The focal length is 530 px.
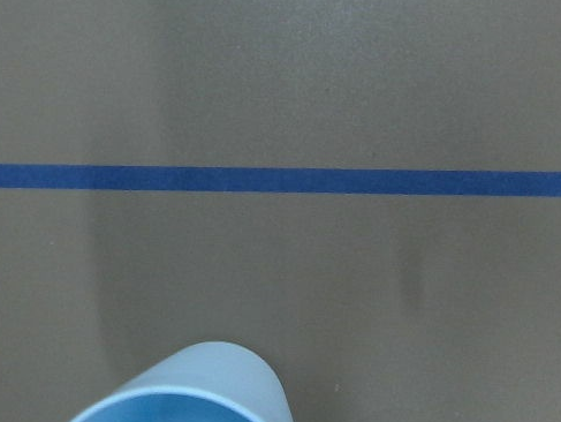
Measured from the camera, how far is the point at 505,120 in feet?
0.704

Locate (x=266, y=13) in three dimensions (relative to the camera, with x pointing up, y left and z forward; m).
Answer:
(0.081, 0.006, 0.216)

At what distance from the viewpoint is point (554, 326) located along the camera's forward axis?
21.6cm

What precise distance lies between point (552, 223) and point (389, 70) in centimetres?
9.0

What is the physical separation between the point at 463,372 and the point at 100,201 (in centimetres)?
16.5

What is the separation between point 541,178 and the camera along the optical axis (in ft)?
0.704

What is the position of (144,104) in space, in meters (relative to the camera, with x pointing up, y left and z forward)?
(0.044, 0.056, 0.219)

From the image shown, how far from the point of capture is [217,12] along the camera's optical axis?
8.54 inches

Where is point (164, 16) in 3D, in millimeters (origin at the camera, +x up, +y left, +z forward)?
(80, 48, 218)

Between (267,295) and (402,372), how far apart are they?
63 millimetres

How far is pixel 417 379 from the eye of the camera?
0.218 metres

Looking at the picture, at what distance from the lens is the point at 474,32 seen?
21.4 cm

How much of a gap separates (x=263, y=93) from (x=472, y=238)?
104 millimetres

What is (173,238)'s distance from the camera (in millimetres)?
220

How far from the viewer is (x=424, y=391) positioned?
0.715 ft

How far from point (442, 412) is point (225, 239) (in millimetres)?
114

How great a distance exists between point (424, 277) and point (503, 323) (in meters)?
0.037

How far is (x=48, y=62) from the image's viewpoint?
0.720ft
